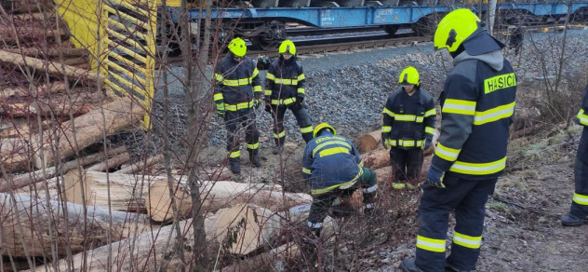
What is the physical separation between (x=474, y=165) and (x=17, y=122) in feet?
15.0

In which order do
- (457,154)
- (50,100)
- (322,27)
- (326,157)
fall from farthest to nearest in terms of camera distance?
(322,27)
(326,157)
(457,154)
(50,100)

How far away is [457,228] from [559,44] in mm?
11582

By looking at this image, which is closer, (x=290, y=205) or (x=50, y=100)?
(x=50, y=100)

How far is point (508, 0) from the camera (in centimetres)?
1702

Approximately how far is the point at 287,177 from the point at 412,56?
7926 mm

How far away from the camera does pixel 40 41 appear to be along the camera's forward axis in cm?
269

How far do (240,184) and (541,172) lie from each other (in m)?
3.53

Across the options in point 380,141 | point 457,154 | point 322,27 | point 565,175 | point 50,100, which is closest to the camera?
point 50,100

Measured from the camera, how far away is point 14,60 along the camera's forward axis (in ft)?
11.0

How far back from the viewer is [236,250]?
369 centimetres

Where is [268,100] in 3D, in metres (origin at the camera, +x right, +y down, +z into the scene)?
(-0.39, -0.54, 7.77)

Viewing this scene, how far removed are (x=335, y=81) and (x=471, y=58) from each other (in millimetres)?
7105

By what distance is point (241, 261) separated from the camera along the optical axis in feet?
12.0

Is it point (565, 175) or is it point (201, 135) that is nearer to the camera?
point (201, 135)

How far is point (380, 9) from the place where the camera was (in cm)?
1367

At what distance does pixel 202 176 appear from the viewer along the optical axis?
4.35 m

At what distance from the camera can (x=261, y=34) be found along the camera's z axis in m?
11.4

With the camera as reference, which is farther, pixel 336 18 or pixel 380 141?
pixel 336 18

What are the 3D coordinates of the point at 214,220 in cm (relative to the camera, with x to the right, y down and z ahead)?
(-61, 65, 395)

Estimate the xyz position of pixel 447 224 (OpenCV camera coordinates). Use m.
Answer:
(1.03, 0.60, 3.48)

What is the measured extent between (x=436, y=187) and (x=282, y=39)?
8798 millimetres

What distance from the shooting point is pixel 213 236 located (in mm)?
3836
